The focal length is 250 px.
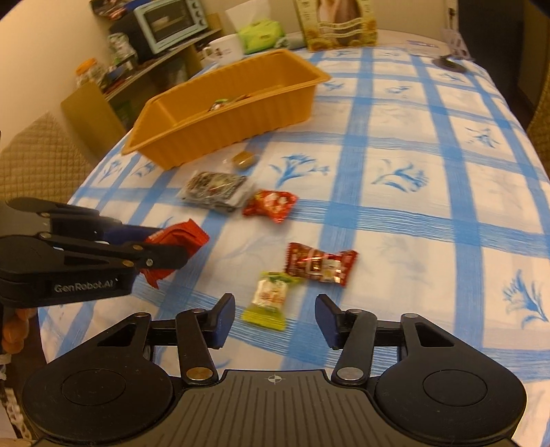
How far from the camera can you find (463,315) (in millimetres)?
144

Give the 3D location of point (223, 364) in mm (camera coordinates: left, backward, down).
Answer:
(37, -169, 93)

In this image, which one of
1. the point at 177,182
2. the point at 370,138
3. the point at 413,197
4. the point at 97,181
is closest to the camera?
the point at 413,197

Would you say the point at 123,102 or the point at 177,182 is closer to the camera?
the point at 177,182

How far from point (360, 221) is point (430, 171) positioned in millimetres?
103

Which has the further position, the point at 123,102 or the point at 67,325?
the point at 123,102

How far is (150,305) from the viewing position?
0.695ft

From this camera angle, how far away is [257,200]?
0.745 ft

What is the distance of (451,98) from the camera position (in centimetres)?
29.5

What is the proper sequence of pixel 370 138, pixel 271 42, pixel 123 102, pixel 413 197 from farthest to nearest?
pixel 123 102 > pixel 271 42 > pixel 370 138 > pixel 413 197

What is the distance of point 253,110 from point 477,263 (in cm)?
28.2

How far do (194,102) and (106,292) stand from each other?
15.95 inches

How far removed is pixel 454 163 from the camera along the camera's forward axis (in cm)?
22.2

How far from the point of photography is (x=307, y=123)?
0.313 m

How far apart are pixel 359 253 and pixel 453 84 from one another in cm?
41.6

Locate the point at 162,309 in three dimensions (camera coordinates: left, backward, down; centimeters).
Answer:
(10.0, -20.7, 6.4)

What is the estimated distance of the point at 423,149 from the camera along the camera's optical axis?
243mm

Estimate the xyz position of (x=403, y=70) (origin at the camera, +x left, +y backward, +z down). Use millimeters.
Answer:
(-250, -375, -326)

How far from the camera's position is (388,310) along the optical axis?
0.164 metres

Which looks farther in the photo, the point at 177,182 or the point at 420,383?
the point at 177,182

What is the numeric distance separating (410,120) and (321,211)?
19.4 centimetres

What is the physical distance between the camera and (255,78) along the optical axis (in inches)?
15.64

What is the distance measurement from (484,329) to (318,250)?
145 mm
